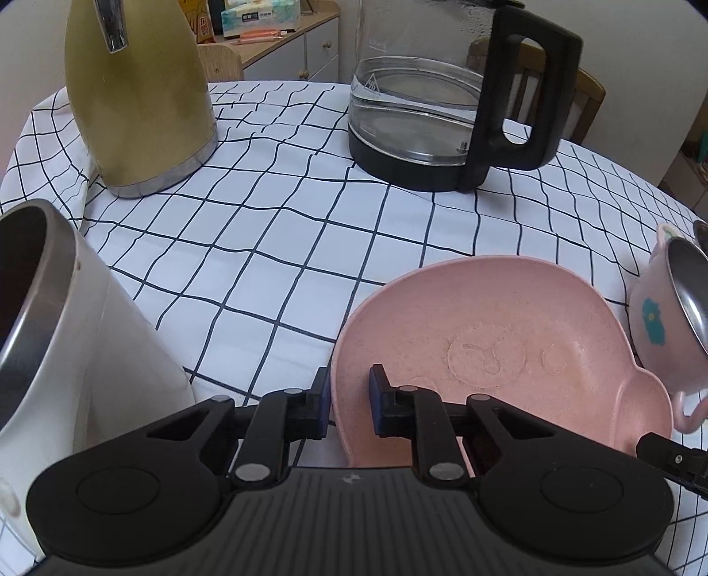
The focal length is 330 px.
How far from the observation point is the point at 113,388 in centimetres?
8.4

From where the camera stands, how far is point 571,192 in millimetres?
294

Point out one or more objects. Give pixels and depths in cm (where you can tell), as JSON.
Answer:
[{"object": "pink heart-shaped plate", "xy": [486, 354], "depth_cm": 18.2}, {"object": "white steel-lined cup", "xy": [45, 331]}, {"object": "black handle", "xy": [491, 110], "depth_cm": 20.0}, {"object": "gold jug", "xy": [136, 97], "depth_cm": 19.7}]

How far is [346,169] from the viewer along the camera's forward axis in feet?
0.931

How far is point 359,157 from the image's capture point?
11.03 inches

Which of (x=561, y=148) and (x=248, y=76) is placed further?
(x=248, y=76)

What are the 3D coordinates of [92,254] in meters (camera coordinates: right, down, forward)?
(-0.085, -0.014, 0.085)

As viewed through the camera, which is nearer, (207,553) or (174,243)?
(207,553)

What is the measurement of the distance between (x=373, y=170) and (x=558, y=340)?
202 mm

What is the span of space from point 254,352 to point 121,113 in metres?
0.232

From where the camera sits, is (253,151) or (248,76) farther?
(248,76)

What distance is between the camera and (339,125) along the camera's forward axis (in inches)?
12.90

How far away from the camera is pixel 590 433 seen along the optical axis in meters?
0.146

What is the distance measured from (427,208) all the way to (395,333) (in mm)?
130

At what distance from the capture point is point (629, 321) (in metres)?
0.193

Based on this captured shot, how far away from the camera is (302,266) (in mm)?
226

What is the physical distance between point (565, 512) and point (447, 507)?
0.075 ft

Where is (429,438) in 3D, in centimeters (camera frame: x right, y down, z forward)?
(1.9, 3.5, 7.3)
